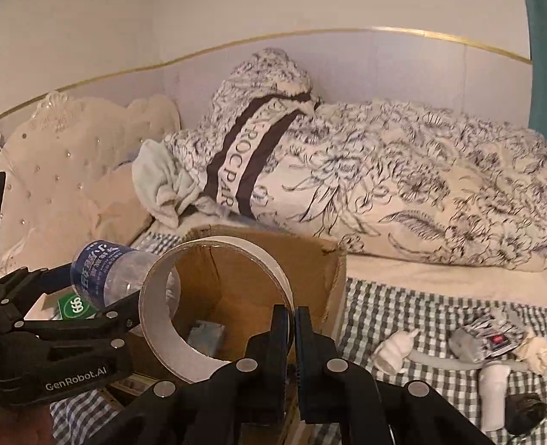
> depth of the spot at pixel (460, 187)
About 452 millimeters.
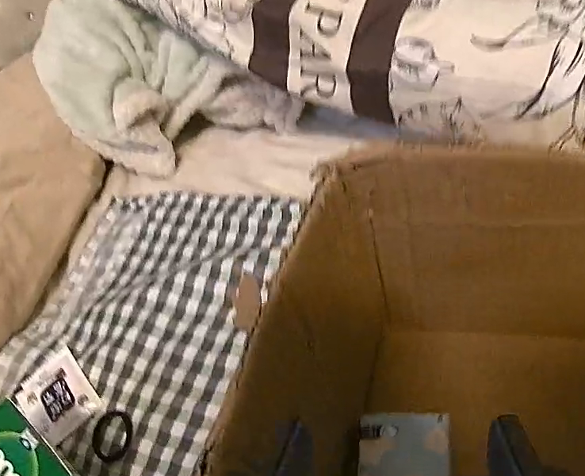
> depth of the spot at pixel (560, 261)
About 241 millimeters.
